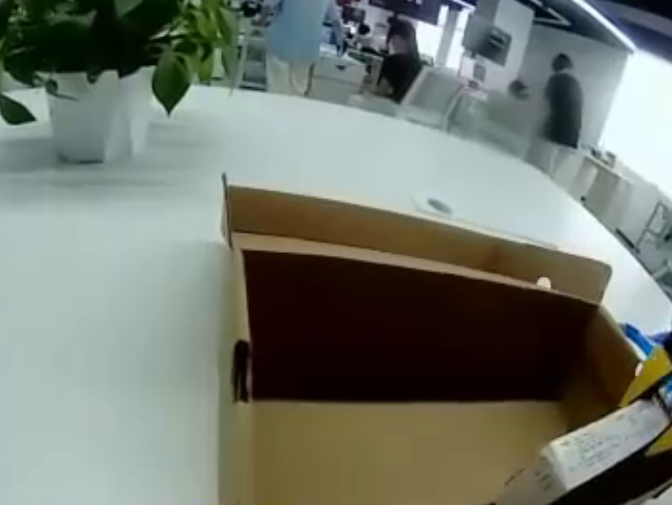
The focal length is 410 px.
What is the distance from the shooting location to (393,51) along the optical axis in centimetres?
248.0

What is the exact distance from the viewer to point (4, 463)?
5.44 inches

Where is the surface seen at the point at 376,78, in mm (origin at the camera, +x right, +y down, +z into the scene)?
(347, -1283, 2803)

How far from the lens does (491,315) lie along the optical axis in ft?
0.807

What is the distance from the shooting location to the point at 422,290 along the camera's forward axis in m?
0.223

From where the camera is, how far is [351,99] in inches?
109.88

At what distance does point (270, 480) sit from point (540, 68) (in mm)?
6175

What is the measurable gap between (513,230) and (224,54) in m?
0.500

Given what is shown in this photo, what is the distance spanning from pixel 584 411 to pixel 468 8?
6152 millimetres

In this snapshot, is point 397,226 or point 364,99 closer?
point 397,226

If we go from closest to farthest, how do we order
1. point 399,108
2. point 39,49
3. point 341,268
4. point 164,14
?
point 341,268 < point 39,49 < point 164,14 < point 399,108

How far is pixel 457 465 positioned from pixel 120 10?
1.485 feet

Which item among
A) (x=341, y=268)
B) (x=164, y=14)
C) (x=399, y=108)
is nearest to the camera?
(x=341, y=268)

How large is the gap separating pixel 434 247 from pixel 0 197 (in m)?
0.480

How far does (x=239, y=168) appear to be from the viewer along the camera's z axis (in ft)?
1.708

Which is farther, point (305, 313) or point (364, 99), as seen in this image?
point (364, 99)

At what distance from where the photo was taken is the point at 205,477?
0.584 ft

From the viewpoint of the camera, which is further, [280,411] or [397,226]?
[397,226]

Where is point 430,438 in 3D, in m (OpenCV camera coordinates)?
(0.062, 0.108, 0.224)

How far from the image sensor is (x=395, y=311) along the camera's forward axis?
0.224 meters

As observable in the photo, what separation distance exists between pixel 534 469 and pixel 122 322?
0.902 ft

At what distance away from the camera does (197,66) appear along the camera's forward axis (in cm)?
43.8

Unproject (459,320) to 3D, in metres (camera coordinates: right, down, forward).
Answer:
(0.077, 0.039, 0.241)
